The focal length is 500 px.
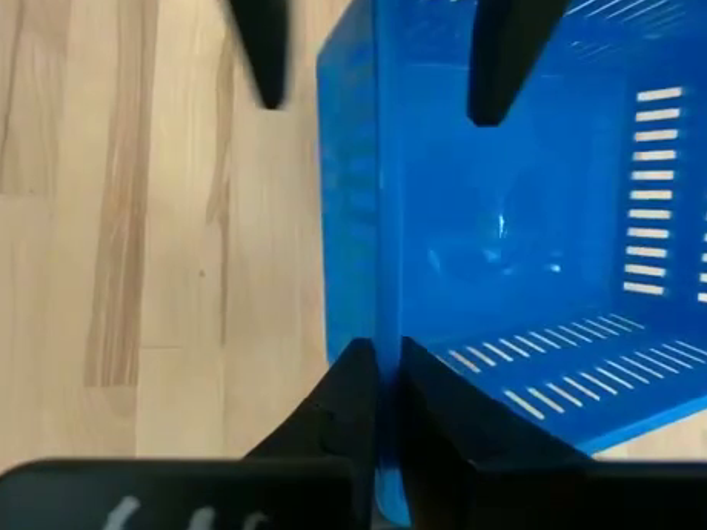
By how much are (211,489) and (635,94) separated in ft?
0.919

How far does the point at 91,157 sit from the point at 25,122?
1.40 inches

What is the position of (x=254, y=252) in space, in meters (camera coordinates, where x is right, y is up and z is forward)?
(-0.059, 0.007, 0.294)

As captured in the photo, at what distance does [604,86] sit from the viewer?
242 mm

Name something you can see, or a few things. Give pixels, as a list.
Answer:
- basket wall (352, 192)

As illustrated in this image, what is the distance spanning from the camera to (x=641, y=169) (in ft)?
0.826

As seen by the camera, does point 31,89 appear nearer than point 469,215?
No

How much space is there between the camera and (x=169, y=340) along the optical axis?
0.875ft

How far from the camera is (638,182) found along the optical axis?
0.829 ft

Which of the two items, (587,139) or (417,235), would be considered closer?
(417,235)

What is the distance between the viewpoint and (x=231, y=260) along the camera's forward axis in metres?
0.288

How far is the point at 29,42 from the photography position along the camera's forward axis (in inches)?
10.07

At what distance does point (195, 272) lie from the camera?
0.911 ft

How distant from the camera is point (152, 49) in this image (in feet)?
0.931

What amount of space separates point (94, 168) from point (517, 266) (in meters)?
0.222

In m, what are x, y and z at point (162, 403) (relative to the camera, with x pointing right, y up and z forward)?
(-0.103, -0.074, 0.260)

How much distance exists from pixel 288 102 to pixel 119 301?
0.160 metres

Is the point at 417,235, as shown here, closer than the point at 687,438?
Yes
